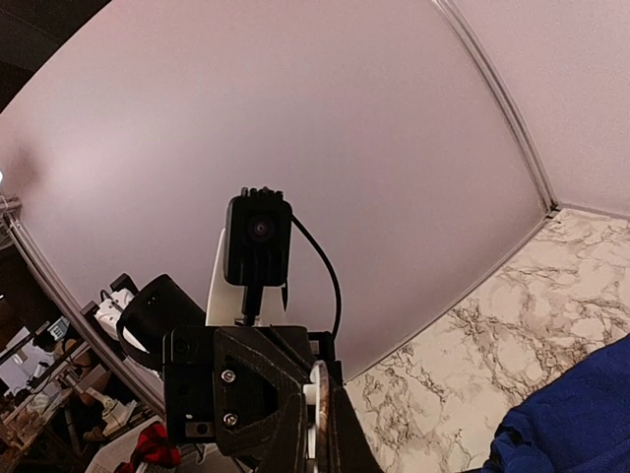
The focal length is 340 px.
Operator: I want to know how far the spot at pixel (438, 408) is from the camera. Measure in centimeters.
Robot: 44
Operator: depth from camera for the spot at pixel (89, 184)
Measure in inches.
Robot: 23
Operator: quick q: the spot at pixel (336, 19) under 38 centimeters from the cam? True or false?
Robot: false
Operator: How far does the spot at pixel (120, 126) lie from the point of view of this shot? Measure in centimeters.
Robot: 57
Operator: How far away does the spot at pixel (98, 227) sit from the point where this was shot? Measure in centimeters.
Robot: 59
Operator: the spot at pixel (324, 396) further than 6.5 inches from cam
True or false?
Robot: false
